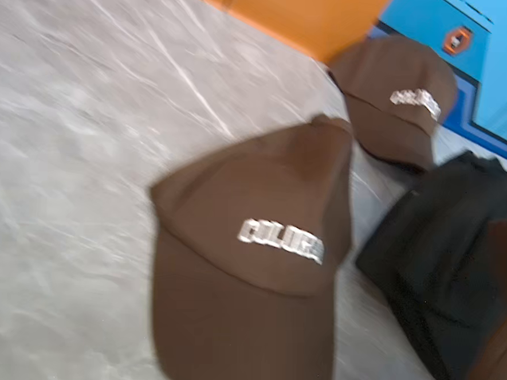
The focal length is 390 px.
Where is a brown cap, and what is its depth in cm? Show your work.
Location: (397, 83)
Endpoints: (333, 78), (446, 115)
Span in the image = sqrt((446 - 333)^2 + (115 - 78)^2) = 119 px
Real span: about 17.0 cm
Distance = focal length * real span / span in the image = 390 * 17.0 / 119 = 55.7 cm
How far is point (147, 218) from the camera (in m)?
0.308
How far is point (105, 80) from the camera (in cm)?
35.0
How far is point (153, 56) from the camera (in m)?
0.396
